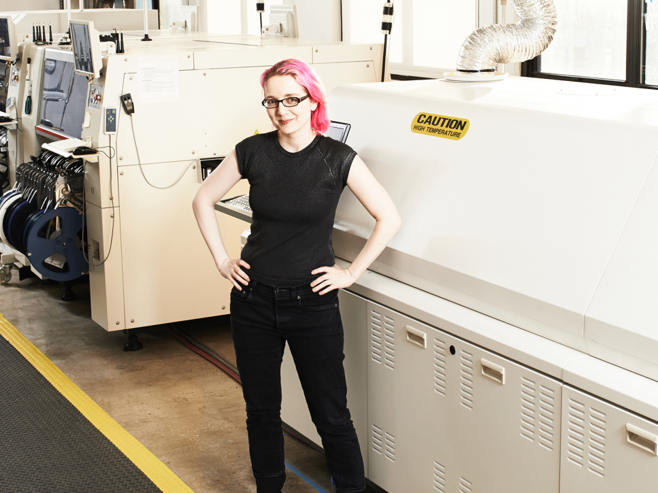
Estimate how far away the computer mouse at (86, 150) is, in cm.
350.8
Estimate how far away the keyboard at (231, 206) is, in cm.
273.7
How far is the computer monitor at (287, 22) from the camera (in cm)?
464.8
